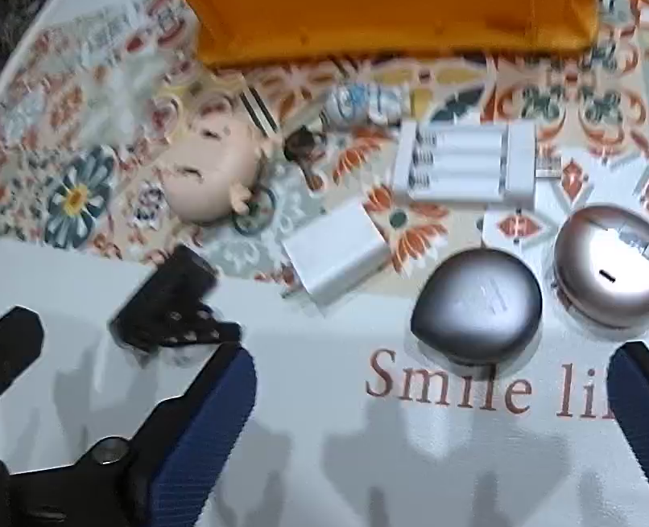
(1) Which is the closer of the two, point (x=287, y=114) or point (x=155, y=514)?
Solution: point (x=155, y=514)
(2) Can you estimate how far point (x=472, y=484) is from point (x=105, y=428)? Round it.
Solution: 0.23 m
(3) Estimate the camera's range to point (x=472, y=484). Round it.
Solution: 0.21 m
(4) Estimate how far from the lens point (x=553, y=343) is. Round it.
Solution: 0.21 m
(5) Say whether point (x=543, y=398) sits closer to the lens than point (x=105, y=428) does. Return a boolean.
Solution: true
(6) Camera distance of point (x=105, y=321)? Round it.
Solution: 0.32 m
